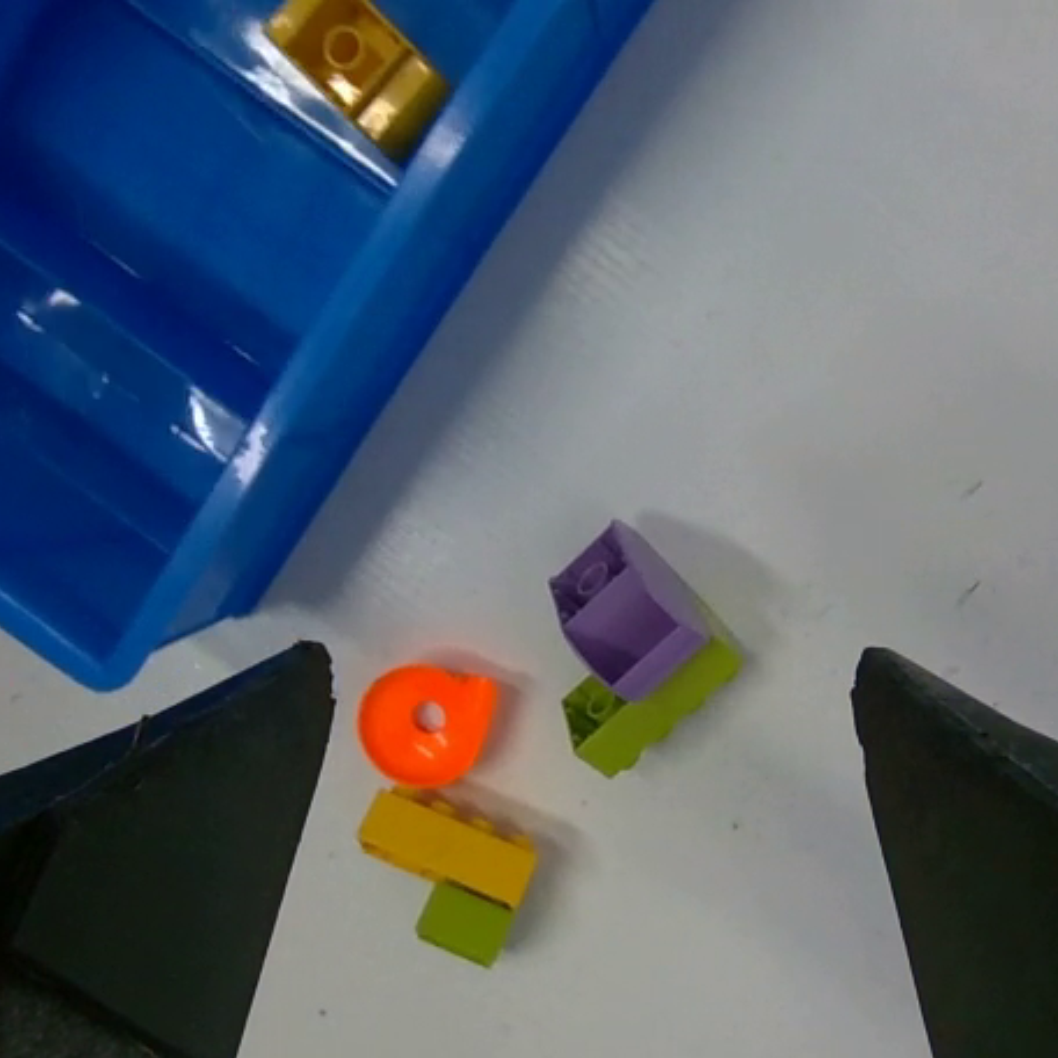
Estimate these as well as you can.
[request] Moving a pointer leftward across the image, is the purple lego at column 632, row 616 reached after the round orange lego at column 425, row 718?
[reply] no
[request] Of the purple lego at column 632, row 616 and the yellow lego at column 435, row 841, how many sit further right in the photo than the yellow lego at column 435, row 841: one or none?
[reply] one
